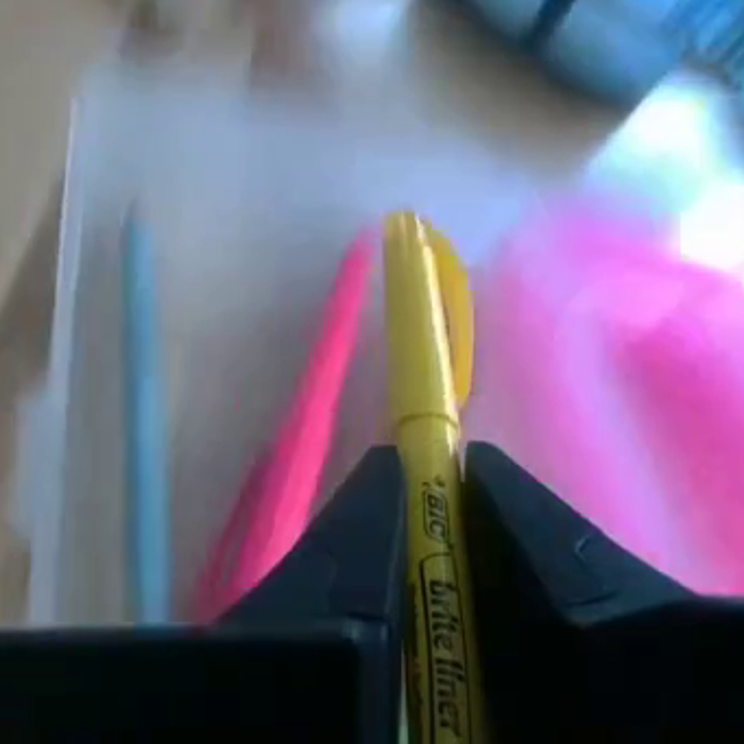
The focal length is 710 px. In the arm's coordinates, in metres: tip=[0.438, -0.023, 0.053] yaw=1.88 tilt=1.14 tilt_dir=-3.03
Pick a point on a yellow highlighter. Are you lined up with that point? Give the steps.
Yellow highlighter: at (424, 319)
Going straight down, the gripper lands at: (420, 475)
Offset right in the image ≈ -0.003 m
Offset up in the image ≈ 0.024 m
Image right, in the arm's axes = (cos(yaw), sin(yaw)) = (cos(1.88), sin(1.88)) = (-0.304, 0.953)
Image up, in the arm's axes = (-sin(yaw), cos(yaw)) = (-0.953, -0.304)
Move = offset right × image right + offset up × image up = -0.003 × (-0.304, 0.953) + 0.024 × (-0.953, -0.304) = (-0.022, -0.010) m
Goal = tip + move = (0.438, -0.023) + (-0.022, -0.010) = (0.416, -0.033) m
Length of the move = √((-0.022)² + (-0.010)²) = 0.024 m
Lined up (within 0.02 m)? 0.024 ≥ 0.02, so no
